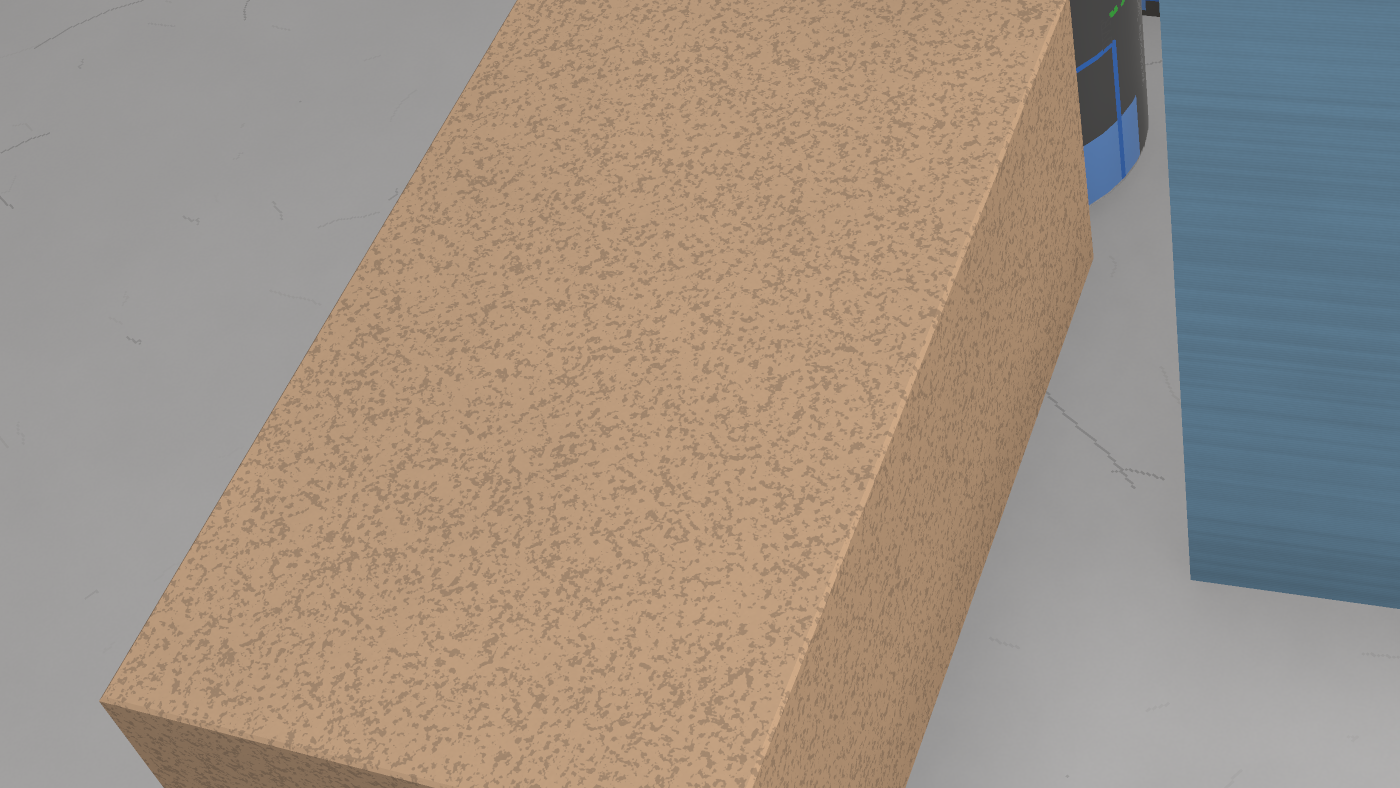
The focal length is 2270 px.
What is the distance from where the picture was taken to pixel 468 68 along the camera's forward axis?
66.7 cm

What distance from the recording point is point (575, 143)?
50.5 cm

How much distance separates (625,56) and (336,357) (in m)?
0.101

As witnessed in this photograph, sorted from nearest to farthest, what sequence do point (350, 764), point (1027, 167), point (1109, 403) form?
point (350, 764) < point (1027, 167) < point (1109, 403)

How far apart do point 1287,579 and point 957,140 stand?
4.75 inches

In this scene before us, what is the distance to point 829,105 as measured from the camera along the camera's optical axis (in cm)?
49.7

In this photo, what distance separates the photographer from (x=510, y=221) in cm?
49.3

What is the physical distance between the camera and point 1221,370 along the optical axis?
0.447 m

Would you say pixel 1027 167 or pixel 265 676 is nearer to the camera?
pixel 265 676

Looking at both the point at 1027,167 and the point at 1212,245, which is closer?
the point at 1212,245

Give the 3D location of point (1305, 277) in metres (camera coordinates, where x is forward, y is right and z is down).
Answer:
(0.420, 0.112, -0.022)

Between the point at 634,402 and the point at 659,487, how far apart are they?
2.3 cm

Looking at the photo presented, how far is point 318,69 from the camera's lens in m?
0.681

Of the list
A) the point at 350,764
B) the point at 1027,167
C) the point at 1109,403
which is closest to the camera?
the point at 350,764

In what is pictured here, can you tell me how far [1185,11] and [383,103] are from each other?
1.102 ft

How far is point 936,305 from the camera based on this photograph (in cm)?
45.4

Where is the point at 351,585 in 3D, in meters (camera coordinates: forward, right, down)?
(0.438, -0.067, 0.037)

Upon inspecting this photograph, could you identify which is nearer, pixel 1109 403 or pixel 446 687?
pixel 446 687

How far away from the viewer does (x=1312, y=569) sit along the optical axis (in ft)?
1.608

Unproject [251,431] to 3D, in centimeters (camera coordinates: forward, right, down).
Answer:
(59.2, -11.7, 1.0)

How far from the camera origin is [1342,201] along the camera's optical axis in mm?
402

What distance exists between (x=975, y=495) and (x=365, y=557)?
0.459 feet

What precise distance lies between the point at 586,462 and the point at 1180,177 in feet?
0.415
